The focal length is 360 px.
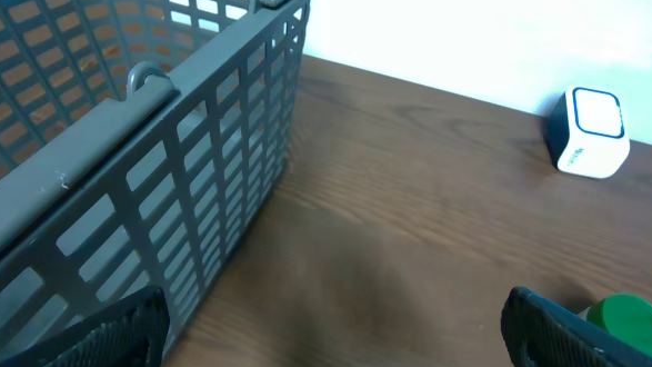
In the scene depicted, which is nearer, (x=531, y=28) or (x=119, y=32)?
(x=119, y=32)

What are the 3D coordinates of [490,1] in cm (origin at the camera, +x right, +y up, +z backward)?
(25.2, 27.8, -53.8)

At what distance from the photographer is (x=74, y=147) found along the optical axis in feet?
0.366

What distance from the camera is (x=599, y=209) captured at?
0.496 m

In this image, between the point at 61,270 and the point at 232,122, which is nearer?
the point at 61,270

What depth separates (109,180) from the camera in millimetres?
127

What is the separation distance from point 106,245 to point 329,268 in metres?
0.259

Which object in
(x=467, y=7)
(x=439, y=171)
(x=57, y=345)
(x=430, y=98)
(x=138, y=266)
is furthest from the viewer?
(x=430, y=98)

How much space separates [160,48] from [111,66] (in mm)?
65

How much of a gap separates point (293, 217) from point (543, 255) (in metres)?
0.311

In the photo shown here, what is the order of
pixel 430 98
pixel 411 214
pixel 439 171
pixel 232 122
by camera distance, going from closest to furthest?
pixel 232 122 → pixel 411 214 → pixel 439 171 → pixel 430 98

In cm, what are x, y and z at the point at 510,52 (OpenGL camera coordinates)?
(30.3, 21.4, -57.9)

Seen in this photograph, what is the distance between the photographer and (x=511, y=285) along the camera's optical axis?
0.406 meters

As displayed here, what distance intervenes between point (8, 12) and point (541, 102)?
726 mm

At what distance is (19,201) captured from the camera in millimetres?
97

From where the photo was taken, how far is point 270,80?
0.865 feet

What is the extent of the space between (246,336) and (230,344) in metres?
0.015

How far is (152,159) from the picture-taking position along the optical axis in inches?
7.10

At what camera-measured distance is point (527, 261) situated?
428 mm

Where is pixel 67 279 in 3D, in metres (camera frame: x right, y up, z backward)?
(-0.101, -0.038, -0.142)

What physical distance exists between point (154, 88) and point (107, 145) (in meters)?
0.030

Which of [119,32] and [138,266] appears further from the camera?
[119,32]

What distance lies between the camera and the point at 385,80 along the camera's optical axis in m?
0.663
